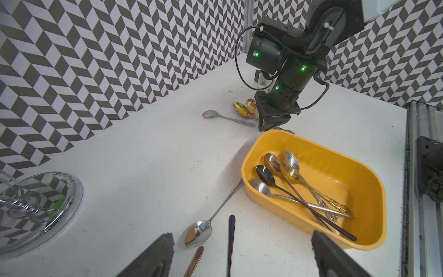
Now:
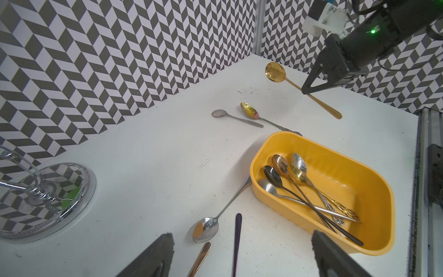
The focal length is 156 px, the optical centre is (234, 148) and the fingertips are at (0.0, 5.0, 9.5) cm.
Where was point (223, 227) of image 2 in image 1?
[217, 230]
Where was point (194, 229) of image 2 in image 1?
[186, 234]
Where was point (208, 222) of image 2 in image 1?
[201, 226]
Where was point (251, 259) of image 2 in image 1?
[246, 261]
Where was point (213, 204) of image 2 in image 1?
[205, 206]
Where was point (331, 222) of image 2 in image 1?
[325, 219]
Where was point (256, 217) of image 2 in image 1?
[250, 217]
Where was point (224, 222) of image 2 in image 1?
[217, 224]
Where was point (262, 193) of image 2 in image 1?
[255, 194]
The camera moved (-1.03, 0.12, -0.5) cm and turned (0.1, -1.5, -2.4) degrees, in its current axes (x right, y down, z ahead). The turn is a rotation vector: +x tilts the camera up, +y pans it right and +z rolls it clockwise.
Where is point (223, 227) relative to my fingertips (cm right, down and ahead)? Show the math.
Same point in image 1: (217, 230)
Lens distortion: small
With the camera's turn undone = (217, 230) rotated by (-0.1, 1.5, 2.4) degrees = (218, 229)
Disparity in x = 218 − 223 = -5 px, too small to triangulate
Depth by eye ≈ 29.4 cm
Right of the camera ≈ -2.2 cm
Down from the camera ≈ 14.0 cm
From the fingertips = (right, down, depth) − fingertips = (-2.2, 14.0, 29.4) − (0.0, 5.0, 9.5) = (-2.2, 9.0, 19.9) cm
Would closing now pinch that exact spot? no
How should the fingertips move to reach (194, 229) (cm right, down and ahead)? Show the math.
Same point in image 1: (186, 234)
Lens distortion: small
With the camera's turn undone = (186, 234) rotated by (-0.1, 1.5, 2.4) degrees = (187, 232)
Disparity in x = 187 − 194 = -7 px, too small to triangulate
Depth by eye ≈ 29.3 cm
Right of the camera ≈ -7.7 cm
Down from the camera ≈ 14.3 cm
From the fingertips = (right, down, depth) − fingertips = (-7.7, 14.3, 29.3) − (0.0, 5.0, 9.5) = (-7.7, 9.3, 19.8) cm
Would closing now pinch that exact spot? no
